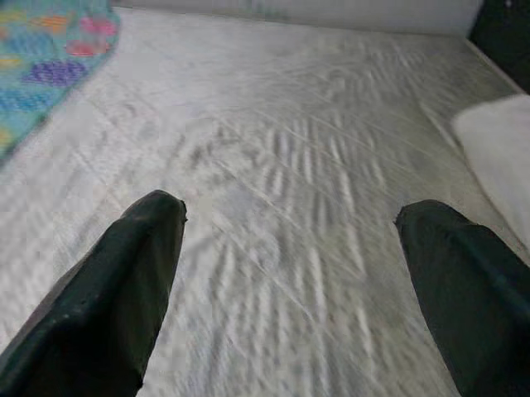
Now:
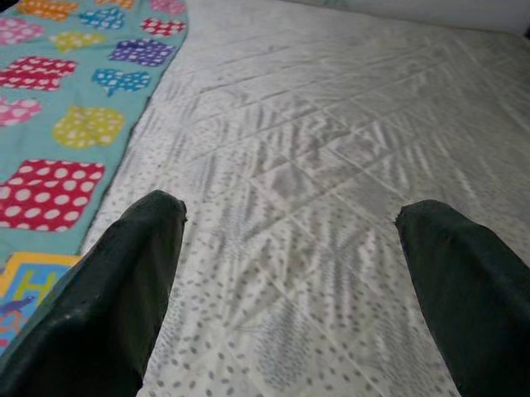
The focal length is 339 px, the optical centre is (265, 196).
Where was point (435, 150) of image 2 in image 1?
[327, 154]
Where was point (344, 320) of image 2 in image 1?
hidden
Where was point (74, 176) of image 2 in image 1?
out of view
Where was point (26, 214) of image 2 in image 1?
out of view
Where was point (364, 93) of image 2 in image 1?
[273, 101]
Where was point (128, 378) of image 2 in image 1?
on the gripper
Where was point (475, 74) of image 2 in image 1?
[401, 77]
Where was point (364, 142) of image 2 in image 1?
[252, 150]
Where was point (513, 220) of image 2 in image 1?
[387, 222]
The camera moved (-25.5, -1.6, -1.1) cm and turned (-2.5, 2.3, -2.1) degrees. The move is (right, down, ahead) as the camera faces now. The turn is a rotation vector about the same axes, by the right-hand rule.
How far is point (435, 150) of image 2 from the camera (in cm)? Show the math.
In image 1: (327, 154)
Lens distortion: small
Corrected for the turn = (327, 154) rotated by (2.5, -2.3, 2.1) degrees = (315, 141)
Shift in x = 315 − 435 = -120 px
Pixels from centre = 315 − 265 = 50 px
Depth = (focal length × move right − pixels from centre × move ahead) / shift = (339 × (-25.5) − 50 × (-1.1)) / (-120) = (-8644.5 − (-55)) / (-120) = -8589.5 / (-120) = 71.6 cm
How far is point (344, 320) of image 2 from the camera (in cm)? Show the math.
In image 1: hidden, so can't triangulate
Estimated depth ≈ 42.8 cm
